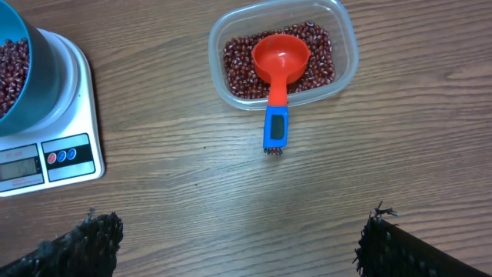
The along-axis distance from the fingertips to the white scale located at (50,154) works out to 0.220 metres.
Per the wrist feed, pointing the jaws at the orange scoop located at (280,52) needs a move up.
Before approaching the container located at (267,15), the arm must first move 0.025 metres to the right and 0.080 metres up.
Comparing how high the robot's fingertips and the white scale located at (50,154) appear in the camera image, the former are lower.
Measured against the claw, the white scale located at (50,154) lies left.
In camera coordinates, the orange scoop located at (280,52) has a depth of 0.317 metres.
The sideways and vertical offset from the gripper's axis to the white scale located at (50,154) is 0.263 metres to the left and 0.088 metres down.
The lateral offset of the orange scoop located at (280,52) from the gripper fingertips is 0.045 metres to the right.
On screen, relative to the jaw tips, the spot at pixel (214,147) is higher.
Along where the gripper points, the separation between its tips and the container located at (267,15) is 0.252 metres.
